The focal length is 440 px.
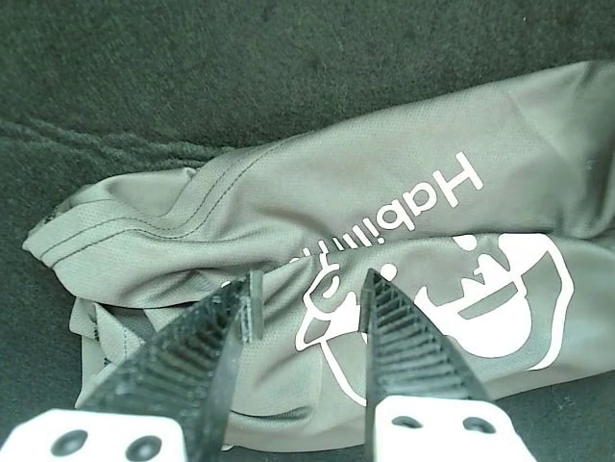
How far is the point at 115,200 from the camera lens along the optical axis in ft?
0.649

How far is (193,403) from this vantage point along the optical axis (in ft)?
0.273

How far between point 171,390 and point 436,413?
5.0cm

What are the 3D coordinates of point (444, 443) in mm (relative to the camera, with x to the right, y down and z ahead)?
(24, 36, 73)

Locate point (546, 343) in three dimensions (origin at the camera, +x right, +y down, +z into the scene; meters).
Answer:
(0.120, 0.057, 0.211)

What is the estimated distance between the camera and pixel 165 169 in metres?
0.211

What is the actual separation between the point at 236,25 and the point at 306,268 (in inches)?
4.52

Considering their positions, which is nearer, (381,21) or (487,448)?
(487,448)

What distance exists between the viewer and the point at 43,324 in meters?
0.231

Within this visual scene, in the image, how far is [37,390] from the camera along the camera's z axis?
0.782 feet

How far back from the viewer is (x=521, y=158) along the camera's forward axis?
7.97 inches

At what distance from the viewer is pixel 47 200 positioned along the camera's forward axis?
21.7 cm

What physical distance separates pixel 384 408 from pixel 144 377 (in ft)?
0.154

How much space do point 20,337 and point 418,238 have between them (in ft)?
0.697

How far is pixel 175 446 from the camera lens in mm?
70

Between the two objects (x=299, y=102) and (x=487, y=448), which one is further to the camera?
(x=299, y=102)

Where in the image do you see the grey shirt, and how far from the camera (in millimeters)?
[403, 221], 203 millimeters
